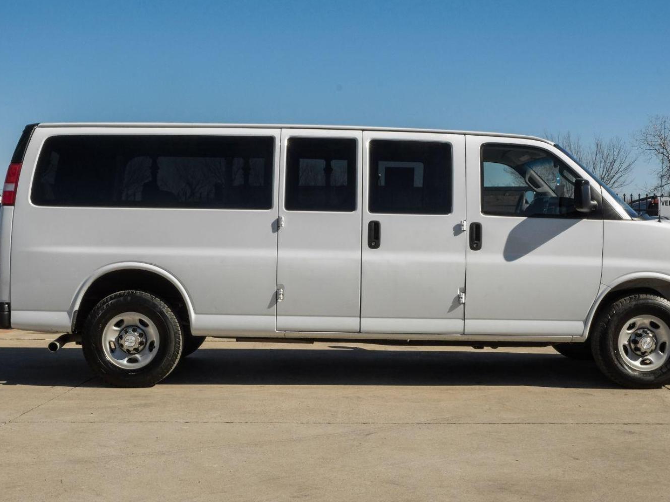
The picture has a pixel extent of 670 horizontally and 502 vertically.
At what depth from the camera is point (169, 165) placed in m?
7.48

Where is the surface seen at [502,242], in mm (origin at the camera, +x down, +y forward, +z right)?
(-70, 7384, 1464)

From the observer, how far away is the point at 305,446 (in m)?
5.54

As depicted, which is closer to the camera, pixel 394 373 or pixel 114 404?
pixel 114 404

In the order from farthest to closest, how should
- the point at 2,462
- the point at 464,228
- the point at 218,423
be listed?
the point at 464,228 → the point at 218,423 → the point at 2,462

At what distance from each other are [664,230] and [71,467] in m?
5.23

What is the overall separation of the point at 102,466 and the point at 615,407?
4.01 m

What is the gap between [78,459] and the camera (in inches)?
206

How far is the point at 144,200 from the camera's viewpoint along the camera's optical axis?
747cm

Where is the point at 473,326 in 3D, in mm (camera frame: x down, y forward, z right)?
(659, 7407, 1206)

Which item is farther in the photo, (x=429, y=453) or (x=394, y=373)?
(x=394, y=373)

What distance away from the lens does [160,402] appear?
695 cm

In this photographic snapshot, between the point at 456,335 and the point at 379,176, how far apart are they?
5.09 feet

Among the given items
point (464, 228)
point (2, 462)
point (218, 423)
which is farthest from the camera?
point (464, 228)

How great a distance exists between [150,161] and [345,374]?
9.09 feet

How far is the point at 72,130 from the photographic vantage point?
757cm

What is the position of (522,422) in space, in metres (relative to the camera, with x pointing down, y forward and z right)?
(1.26, 6.22, 1.38)

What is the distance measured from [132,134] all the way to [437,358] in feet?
13.8

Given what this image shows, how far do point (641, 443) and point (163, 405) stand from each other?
143 inches

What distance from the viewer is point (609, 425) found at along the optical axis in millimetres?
6131

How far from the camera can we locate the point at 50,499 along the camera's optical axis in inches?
177

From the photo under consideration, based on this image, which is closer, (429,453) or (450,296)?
(429,453)

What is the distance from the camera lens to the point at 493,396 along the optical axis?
7219 millimetres
